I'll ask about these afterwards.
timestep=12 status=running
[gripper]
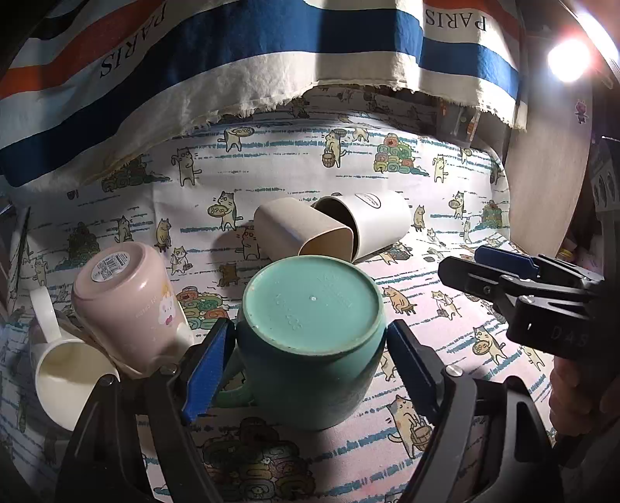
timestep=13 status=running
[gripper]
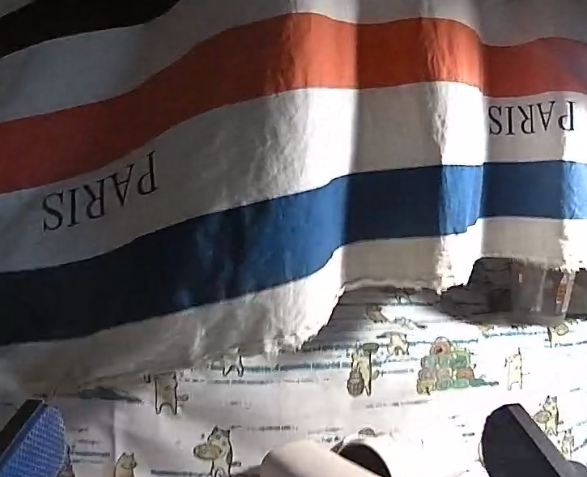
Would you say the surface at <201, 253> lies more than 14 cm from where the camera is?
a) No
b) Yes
b
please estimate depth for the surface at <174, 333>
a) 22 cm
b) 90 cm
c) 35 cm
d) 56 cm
c
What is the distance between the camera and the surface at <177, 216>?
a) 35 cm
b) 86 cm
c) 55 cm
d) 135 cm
a
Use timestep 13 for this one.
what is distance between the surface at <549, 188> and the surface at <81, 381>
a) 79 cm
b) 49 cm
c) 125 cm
b
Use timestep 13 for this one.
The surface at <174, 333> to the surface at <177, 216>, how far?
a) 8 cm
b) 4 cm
a
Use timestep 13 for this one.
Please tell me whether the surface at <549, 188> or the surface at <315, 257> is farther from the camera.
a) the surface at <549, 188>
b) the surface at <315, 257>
a
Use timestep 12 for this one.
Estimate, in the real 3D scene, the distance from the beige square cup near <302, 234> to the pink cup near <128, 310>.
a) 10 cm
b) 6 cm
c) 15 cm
c
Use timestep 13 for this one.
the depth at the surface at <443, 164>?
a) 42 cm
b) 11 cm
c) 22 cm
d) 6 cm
a
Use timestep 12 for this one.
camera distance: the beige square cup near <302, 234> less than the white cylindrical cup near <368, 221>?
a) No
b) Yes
b
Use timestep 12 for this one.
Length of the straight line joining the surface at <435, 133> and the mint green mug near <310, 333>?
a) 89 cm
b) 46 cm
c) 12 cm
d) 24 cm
b
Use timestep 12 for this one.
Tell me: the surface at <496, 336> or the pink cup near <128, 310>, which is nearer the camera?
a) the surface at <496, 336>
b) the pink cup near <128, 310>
b
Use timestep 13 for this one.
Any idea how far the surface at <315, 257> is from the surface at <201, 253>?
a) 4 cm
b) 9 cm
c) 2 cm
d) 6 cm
b
